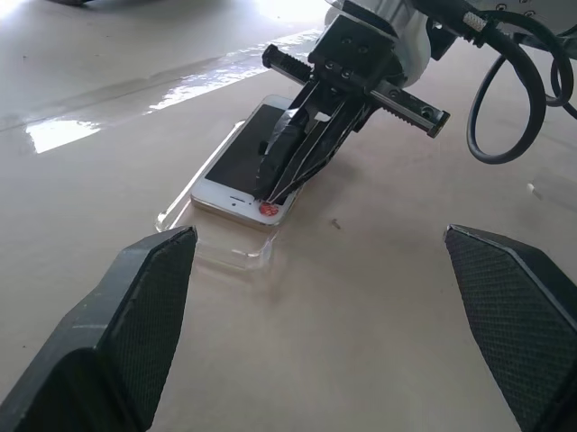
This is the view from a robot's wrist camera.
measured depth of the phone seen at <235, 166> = 21 centimetres.
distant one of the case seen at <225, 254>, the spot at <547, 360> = The case seen at <225, 254>.
